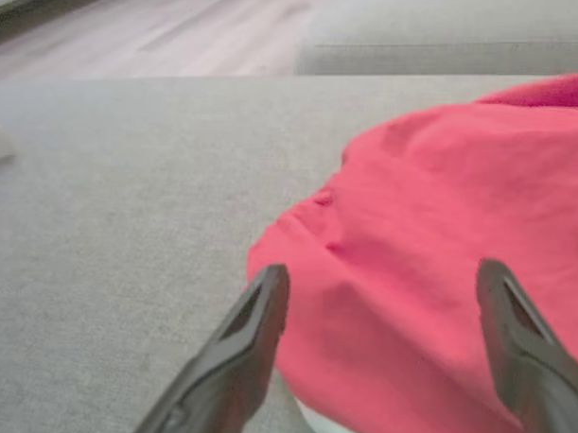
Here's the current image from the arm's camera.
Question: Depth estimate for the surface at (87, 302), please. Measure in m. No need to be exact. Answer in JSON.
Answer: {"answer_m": 0.22}

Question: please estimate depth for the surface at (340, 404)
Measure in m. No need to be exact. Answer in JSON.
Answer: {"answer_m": 0.14}

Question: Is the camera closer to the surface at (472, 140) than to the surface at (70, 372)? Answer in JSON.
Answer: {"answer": true}

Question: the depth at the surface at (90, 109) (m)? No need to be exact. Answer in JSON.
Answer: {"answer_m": 0.42}

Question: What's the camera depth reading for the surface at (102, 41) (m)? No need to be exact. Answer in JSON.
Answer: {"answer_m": 2.03}

